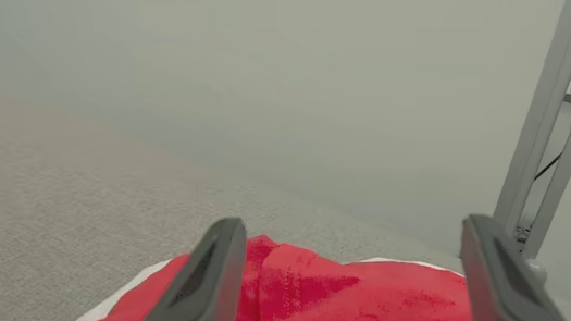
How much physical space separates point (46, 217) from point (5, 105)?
0.852 feet

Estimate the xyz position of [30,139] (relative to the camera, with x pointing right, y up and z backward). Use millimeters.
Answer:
(-218, 17, -487)

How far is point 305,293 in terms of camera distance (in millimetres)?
202

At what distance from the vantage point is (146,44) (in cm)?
82.8

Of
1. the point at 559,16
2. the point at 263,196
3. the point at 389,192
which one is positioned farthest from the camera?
the point at 389,192

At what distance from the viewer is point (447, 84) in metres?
0.640

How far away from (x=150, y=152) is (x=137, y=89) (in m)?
0.379

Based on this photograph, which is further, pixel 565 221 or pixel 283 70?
pixel 283 70

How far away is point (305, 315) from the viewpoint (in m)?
0.185

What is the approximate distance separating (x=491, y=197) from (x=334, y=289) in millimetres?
517

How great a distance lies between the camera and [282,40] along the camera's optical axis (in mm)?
725

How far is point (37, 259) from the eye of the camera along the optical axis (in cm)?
32.3

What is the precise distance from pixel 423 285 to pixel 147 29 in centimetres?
70.2

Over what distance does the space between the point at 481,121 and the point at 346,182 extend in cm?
20.3

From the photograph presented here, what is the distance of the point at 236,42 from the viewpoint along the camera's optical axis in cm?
75.8

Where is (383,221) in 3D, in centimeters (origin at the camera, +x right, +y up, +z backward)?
(13.5, -8.5, -73.0)

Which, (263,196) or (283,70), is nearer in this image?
(263,196)

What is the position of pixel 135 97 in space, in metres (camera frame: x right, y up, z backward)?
(-0.232, 0.097, -0.869)

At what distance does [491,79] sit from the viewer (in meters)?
0.615

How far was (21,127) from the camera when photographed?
516mm

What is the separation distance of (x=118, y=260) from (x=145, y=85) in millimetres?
562

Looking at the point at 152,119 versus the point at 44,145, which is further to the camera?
the point at 152,119

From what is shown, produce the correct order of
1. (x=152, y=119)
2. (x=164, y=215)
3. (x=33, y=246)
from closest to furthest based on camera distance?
(x=33, y=246)
(x=164, y=215)
(x=152, y=119)
